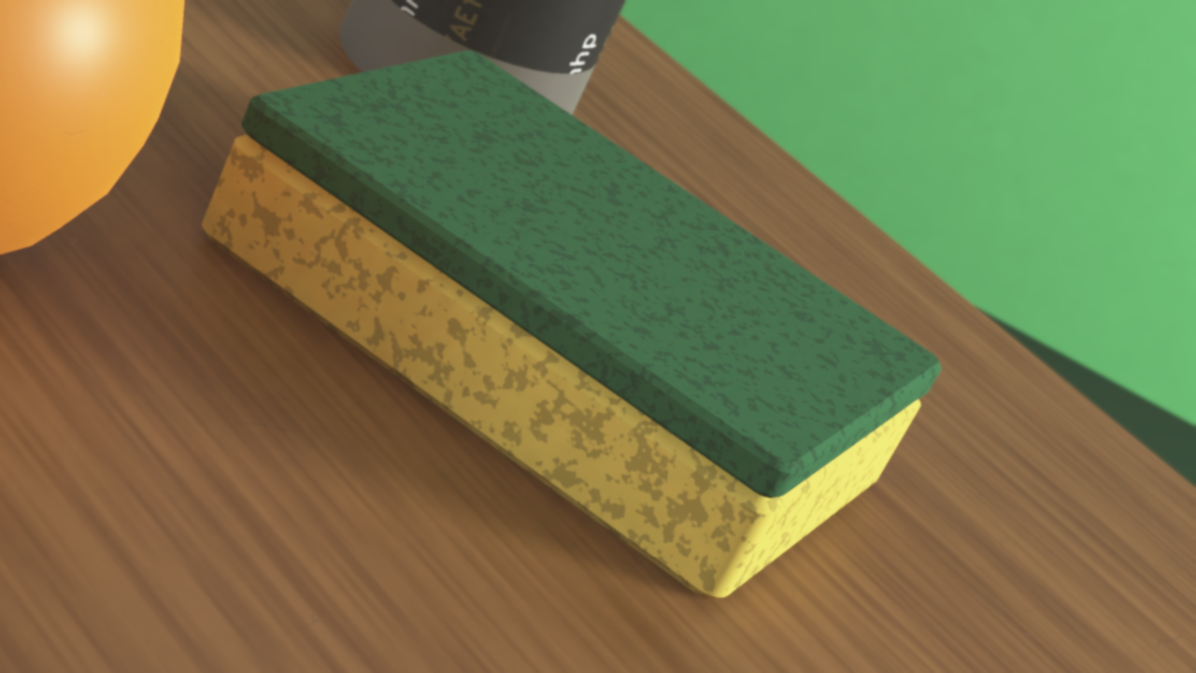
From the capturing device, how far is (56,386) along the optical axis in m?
0.28

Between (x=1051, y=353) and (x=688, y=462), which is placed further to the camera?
(x=1051, y=353)

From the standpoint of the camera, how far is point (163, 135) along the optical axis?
0.35m

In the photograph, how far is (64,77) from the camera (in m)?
0.26

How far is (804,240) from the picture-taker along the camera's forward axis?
0.43 meters

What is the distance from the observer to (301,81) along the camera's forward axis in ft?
1.28

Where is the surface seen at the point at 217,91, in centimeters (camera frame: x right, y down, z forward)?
(-6.5, -4.2, 37.3)

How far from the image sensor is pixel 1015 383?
412mm

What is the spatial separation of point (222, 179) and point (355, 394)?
0.04 meters

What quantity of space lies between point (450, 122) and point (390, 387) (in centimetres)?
4.8

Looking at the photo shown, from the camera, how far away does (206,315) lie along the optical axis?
0.31 meters

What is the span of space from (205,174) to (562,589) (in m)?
0.10

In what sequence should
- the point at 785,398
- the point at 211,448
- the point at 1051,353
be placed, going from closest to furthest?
the point at 211,448
the point at 785,398
the point at 1051,353

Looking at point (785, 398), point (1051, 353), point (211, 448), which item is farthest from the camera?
point (1051, 353)

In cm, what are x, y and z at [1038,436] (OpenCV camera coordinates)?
(7.9, 1.8, 39.6)

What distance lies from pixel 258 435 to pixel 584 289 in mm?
51

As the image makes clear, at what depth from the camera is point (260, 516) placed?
0.897 ft

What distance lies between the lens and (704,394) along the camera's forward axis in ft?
0.97

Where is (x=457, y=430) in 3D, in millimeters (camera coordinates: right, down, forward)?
(-20, 13, 311)

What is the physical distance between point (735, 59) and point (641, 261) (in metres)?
0.95

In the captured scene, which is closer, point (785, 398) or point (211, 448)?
point (211, 448)

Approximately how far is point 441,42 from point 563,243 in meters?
0.09
